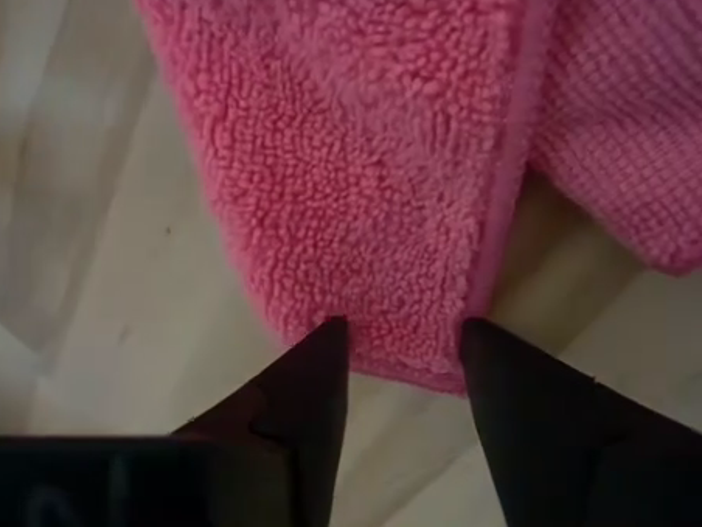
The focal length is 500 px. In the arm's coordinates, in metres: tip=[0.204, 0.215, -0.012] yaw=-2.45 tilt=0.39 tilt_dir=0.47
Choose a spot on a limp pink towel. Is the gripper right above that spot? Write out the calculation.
Limp pink towel: pixel (379, 89)
Going straight down, the gripper lands at: (418, 345)
Gap right in the image ≈ -0.004 m
Gap up in the image ≈ 0.053 m
Image right, in the arm's axes = (cos(yaw), sin(yaw)) = (cos(-2.45), sin(-2.45)) = (-0.770, -0.638)
Image up, in the arm's axes = (-sin(yaw), cos(yaw)) = (0.638, -0.770)
Move = gap right × image right + gap up × image up = -0.004 × (-0.770, -0.638) + 0.053 × (0.638, -0.770) = (0.037, -0.038) m
Goal = tip + move = (0.204, 0.215) + (0.037, -0.038) = (0.241, 0.177) m
Distance to move = √(0.037² + (-0.038)²) = 0.053 m
Lined up (within 0.02 m)? 0.053 ≥ 0.02, so no
